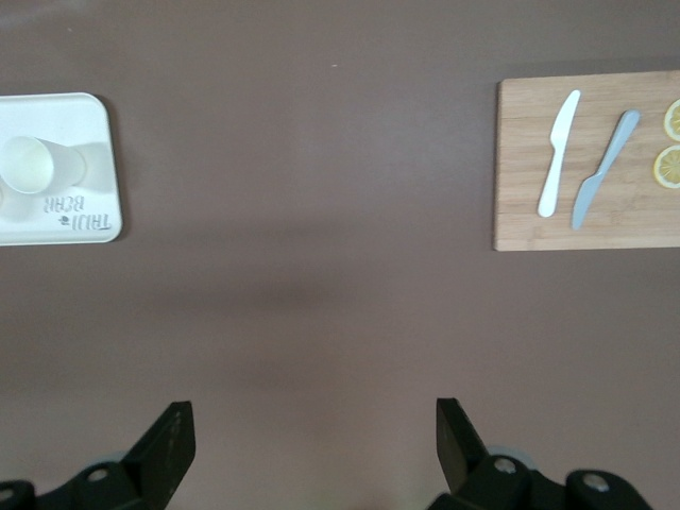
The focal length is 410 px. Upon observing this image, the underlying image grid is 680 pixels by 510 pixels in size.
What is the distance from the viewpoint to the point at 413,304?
0.63m

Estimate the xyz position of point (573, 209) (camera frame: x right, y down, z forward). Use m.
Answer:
(0.328, -0.067, 0.581)

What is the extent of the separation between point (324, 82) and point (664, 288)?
585 mm

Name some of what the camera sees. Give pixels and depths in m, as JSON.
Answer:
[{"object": "tray", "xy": [64, 228], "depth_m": 0.637}]

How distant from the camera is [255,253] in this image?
2.072 ft

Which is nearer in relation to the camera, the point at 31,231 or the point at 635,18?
the point at 635,18

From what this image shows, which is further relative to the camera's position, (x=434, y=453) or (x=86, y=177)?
(x=434, y=453)

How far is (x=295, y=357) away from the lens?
2.164 ft

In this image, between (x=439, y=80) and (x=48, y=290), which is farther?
(x=48, y=290)

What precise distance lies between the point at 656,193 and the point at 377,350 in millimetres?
457

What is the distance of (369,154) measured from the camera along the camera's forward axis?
595mm

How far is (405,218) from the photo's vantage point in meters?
0.61

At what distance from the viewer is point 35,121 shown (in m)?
0.61

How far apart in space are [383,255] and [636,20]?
0.46 m

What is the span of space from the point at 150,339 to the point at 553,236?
64.4 centimetres

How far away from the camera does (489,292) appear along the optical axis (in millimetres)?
623

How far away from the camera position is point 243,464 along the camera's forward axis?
70.3 cm

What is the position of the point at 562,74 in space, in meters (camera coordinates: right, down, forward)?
(0.303, -0.250, 0.560)
